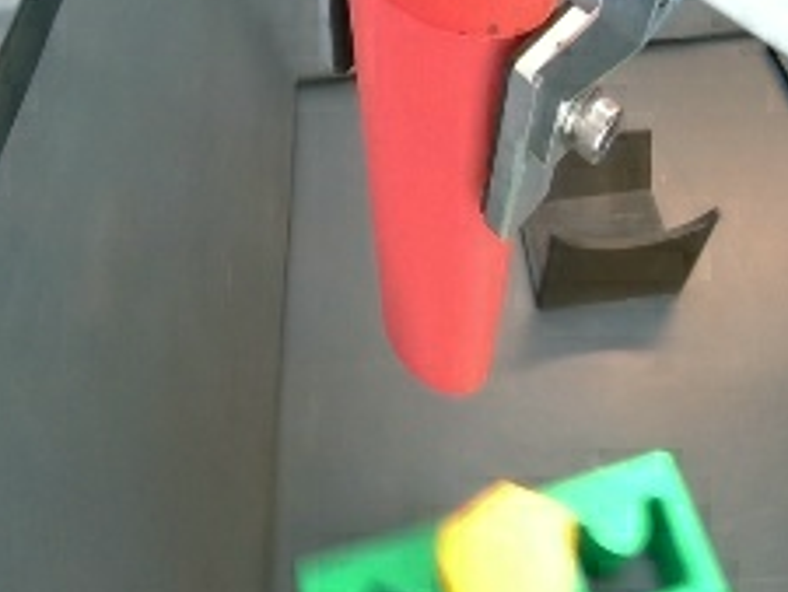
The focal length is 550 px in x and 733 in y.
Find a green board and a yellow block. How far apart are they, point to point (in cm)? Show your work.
Green board: pixel (642, 506), depth ≈ 32.9 cm
Yellow block: pixel (506, 558), depth ≈ 26.7 cm
Offset in the image plane ≈ 9.6 cm
Depth offset = 32.9 - 26.7 = 6.2 cm
Distance = √(offset in the image plane² + depth offset²) = √(9.6² + 6.2²) = 11.4 cm
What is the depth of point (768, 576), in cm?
34.5
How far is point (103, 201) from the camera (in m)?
0.362
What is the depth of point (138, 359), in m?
0.342
